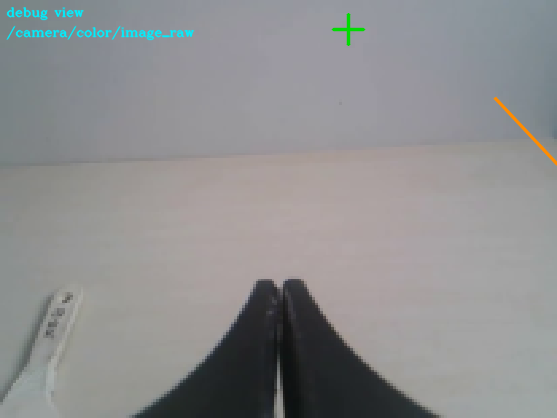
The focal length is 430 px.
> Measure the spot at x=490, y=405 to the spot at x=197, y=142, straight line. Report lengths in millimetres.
528 mm
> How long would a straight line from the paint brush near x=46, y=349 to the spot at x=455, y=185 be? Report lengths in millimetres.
508 mm
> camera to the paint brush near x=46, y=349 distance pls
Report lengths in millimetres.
367 mm
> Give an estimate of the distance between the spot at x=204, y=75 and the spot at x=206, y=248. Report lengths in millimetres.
280 mm
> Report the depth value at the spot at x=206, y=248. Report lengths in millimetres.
484 mm
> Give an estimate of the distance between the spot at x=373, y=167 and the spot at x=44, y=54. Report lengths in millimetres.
501 mm
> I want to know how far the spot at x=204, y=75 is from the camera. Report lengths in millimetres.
632 mm
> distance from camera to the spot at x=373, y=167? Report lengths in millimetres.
642 mm
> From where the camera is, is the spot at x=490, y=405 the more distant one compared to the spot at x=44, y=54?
No
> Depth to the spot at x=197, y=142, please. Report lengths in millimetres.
692 mm
